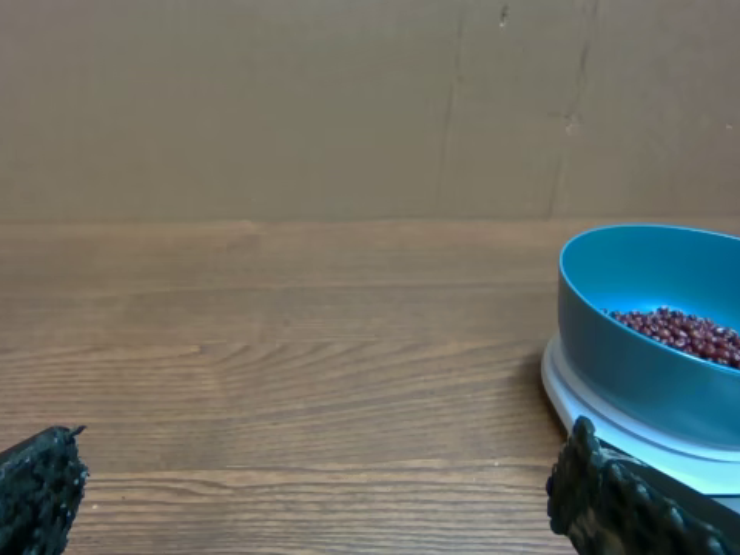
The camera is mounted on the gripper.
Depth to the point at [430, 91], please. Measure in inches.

22.0 inches.

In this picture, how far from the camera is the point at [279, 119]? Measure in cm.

55.2 centimeters.

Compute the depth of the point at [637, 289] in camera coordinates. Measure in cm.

38.0 centimeters.

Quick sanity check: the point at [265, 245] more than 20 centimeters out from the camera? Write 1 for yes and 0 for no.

1

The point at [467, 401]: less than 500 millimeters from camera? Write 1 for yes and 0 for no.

1

